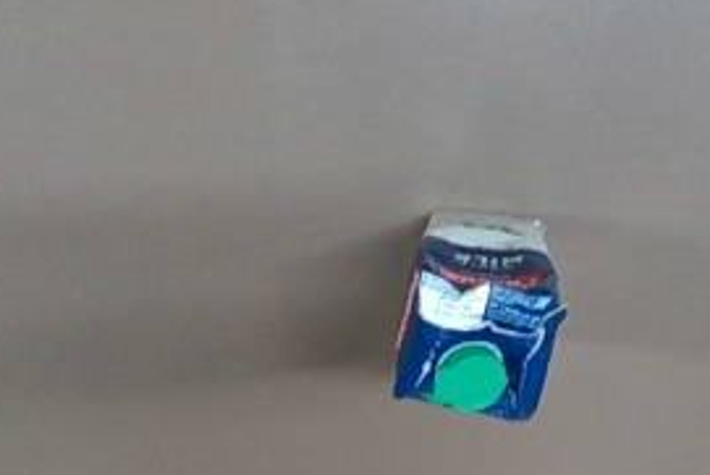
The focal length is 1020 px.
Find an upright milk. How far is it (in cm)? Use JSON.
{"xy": [480, 316], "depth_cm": 46.7}
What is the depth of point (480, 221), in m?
0.643
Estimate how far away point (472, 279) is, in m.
0.479
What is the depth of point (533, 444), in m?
0.679
